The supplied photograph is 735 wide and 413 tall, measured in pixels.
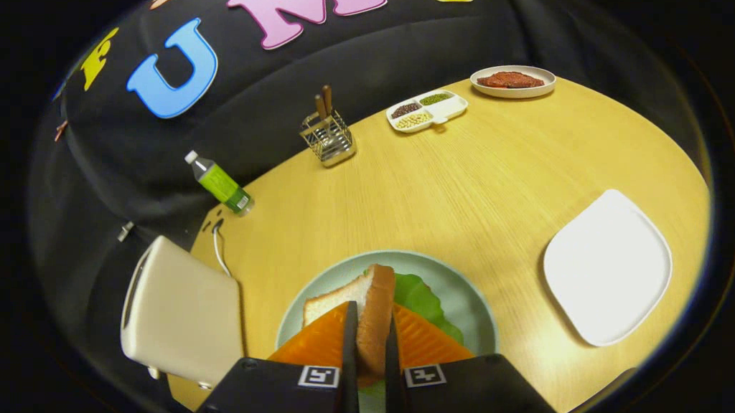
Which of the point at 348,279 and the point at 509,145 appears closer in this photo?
the point at 348,279

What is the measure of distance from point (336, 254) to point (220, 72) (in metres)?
0.588

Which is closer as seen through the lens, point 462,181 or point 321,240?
point 462,181

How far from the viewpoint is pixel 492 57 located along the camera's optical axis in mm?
471

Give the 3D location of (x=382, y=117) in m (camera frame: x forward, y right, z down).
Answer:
(0.510, 0.035, -0.236)

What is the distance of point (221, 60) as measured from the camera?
38.9 cm

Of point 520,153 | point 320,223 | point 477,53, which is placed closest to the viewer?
point 520,153

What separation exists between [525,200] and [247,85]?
25.12 inches

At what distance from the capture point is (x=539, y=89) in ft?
0.931

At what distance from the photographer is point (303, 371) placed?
0.059 meters

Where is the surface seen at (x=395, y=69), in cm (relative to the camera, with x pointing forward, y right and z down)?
(49.3, 6.9, -39.4)

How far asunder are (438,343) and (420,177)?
26.9 cm

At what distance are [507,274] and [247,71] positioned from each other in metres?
0.676

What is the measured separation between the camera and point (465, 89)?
1.435ft

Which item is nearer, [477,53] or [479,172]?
[479,172]

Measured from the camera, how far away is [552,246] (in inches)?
6.33

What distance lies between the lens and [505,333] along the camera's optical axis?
138mm

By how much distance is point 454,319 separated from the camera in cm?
16.0

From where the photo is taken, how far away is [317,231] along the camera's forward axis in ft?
1.107

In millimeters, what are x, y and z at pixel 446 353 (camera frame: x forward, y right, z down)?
(76, 33, 70)

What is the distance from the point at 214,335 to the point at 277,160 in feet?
1.826

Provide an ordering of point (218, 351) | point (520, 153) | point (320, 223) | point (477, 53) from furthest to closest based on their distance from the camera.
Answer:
point (477, 53)
point (320, 223)
point (520, 153)
point (218, 351)

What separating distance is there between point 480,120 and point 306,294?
15.35 inches
